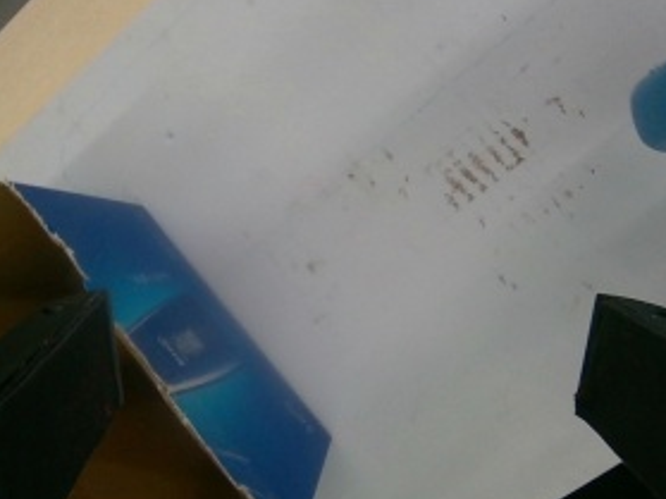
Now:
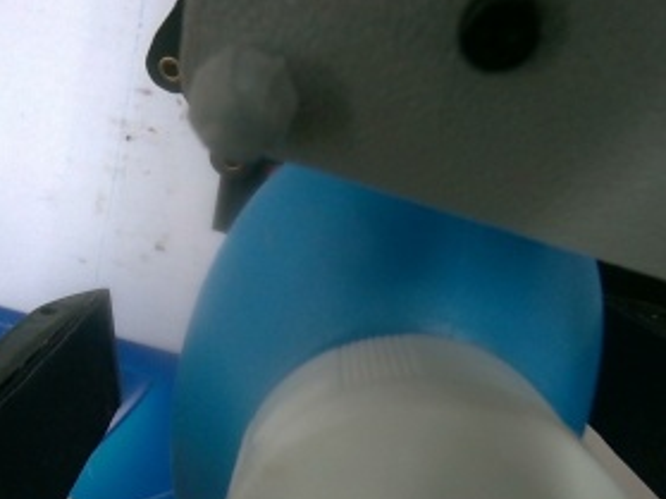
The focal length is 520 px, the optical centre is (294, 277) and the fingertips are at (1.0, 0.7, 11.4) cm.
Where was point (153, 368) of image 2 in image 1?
[245, 354]
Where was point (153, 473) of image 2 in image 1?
[235, 433]
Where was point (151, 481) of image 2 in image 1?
[233, 439]
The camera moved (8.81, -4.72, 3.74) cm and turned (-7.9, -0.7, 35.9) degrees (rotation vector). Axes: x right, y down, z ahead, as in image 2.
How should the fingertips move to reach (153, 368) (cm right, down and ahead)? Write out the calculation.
Match in image 1: (245, 354)
Lens distortion: small
Without the rotation = (245, 354) rotated by (7.9, 0.7, -35.9) degrees = (284, 298)
Disparity in x = 284 - 153 = 131 px
Pixels from centre = 284 - 294 = -10 px
Depth = (focal length * move right - pixels from centre * move ahead) / disparity = (520 * 8.81 - (-10) * 3.74) / 131 = (4581.2 - (-37.4)) / 131 = 4618.6 / 131 = 35.3 cm
Right of the camera = (x - centre x) * depth / focal length = (153 - 294) * 35.3 / 520 = -9.6 cm
Down from the camera = (y - centre y) * depth / focal length = (368 - 277) * 35.3 / 520 = 6.2 cm
Offset = (right, down, depth) - fingertips = (-9.6, 6.2, 35.3) - (1.0, 0.7, 11.4) = (-10.6, 5.5, 23.9) cm
Is that point where the fingertips would close? no
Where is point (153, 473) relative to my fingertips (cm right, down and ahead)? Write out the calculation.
Match in image 1: (235, 433)
Lens distortion: small
Without the rotation = (235, 433) rotated by (7.9, 0.7, -35.9) degrees = (321, 365)
Disparity in x = 321 - 153 = 168 px
Pixels from centre = 321 - 294 = 27 px
Depth = (focal length * move right - pixels from centre * move ahead) / disparity = (520 * 8.81 - 27 * 3.74) / 168 = (4581.2 - 100.98) / 168 = 4480.22 / 168 = 26.7 cm
Right of the camera = (x - centre x) * depth / focal length = (153 - 294) * 26.7 / 520 = -7.2 cm
Down from the camera = (y - centre y) * depth / focal length = (473 - 277) * 26.7 / 520 = 10.1 cm
Offset = (right, down, depth) - fingertips = (-7.2, 10.1, 26.7) - (1.0, 0.7, 11.4) = (-8.2, 9.4, 15.3) cm
Is that point where the fingertips would close? no
